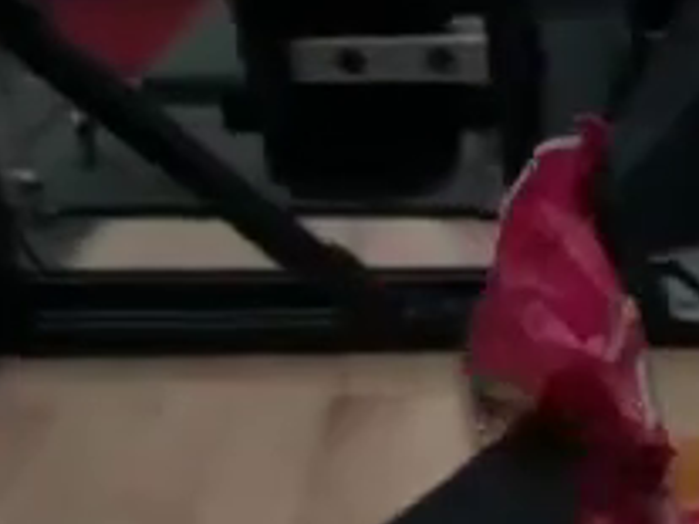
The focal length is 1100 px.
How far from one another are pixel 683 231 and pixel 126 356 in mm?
551

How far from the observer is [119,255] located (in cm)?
77.2

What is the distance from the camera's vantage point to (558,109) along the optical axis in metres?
0.176

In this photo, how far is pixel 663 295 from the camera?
63.8 cm

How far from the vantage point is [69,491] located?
573 mm

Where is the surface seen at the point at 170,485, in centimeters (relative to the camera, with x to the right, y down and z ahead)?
(-8.2, 10.8, 56.6)

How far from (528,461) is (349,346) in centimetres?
57.1

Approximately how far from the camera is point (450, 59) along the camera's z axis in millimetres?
227

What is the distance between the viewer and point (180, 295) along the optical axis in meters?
0.704

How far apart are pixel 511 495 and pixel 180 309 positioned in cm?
62.4

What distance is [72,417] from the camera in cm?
63.1

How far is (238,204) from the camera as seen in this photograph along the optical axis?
2.070 feet

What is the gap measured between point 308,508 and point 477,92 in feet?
1.129

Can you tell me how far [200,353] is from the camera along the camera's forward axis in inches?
26.51

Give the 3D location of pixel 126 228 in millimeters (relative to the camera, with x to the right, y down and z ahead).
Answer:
(-147, -23, 818)

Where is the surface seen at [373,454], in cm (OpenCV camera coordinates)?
(1.4, 9.7, 57.0)
